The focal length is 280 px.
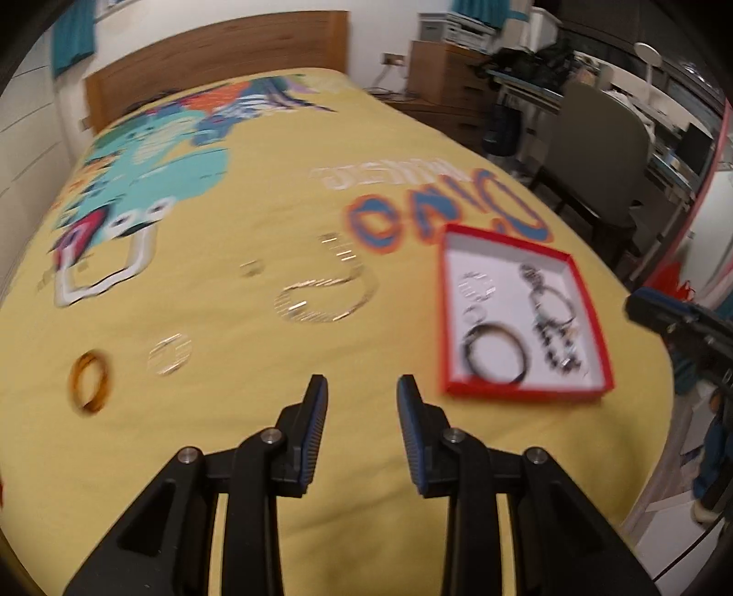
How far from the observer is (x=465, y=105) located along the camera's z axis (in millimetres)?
1302

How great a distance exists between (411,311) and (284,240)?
0.17 meters

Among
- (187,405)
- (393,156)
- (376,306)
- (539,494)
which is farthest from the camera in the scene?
(393,156)

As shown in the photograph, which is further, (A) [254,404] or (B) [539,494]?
(A) [254,404]

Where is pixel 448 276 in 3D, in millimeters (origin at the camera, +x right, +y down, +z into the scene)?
(100, -38, 318)

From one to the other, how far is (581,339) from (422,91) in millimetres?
1765

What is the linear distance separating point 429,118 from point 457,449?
1.76 meters

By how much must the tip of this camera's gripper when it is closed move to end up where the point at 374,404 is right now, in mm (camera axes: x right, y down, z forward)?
(10, 44, 95)

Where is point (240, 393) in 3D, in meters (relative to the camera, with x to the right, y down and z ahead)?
(-0.107, 0.073, 0.221)

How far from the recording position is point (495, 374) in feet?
0.81

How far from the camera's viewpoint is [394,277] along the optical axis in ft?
1.01

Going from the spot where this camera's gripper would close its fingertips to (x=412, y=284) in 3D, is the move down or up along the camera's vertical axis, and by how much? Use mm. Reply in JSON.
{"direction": "up", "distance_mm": 62}

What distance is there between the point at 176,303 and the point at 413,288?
267mm

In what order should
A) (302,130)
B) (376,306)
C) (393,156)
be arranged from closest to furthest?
(376,306) < (393,156) < (302,130)

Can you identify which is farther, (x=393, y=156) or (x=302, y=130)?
(x=302, y=130)

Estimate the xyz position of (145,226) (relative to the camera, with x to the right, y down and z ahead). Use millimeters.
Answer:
(-354, -135, 344)

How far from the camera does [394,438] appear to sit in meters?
0.21

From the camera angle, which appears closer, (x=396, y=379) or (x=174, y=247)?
(x=396, y=379)

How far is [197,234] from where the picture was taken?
33.1 centimetres

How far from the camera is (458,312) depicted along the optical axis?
11.30 inches

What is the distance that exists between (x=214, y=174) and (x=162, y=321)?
34.0 cm

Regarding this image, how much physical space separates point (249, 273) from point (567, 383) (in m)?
0.37

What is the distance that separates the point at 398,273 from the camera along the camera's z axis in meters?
0.31

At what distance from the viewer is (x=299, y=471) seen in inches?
2.66

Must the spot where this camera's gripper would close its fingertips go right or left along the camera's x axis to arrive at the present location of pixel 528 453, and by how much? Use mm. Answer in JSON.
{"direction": "right", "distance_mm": 49}

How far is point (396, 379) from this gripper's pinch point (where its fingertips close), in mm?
116

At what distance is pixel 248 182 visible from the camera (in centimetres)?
41.9
